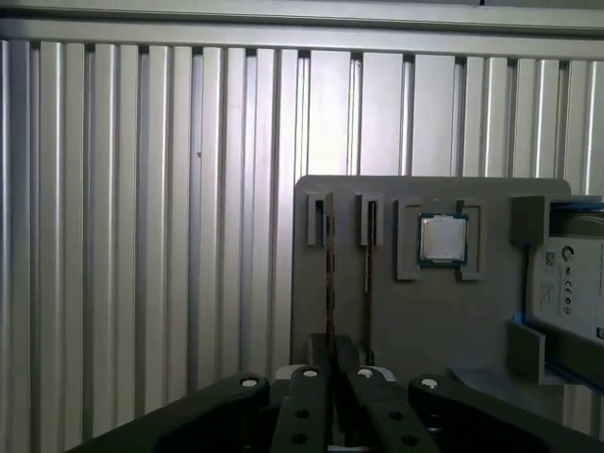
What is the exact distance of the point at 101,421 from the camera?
0.281 m

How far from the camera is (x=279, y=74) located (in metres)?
0.276

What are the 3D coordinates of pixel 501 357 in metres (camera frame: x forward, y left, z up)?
(0.279, -0.150, -0.096)

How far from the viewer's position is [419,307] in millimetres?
277

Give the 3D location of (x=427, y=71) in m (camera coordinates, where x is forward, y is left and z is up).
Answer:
(0.277, -0.094, 0.119)

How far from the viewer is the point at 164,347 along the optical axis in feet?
0.922

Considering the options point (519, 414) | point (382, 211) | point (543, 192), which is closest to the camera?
point (519, 414)

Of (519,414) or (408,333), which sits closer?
(519,414)

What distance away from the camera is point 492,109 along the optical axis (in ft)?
0.913

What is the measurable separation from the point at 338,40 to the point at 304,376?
0.810ft

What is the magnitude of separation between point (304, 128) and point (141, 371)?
0.726 ft

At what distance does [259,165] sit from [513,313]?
22.1 centimetres

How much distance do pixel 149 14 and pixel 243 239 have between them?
0.179 m

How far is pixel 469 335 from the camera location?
27.8 centimetres

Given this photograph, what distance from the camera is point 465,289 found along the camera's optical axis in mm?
277

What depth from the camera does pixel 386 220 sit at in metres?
0.271
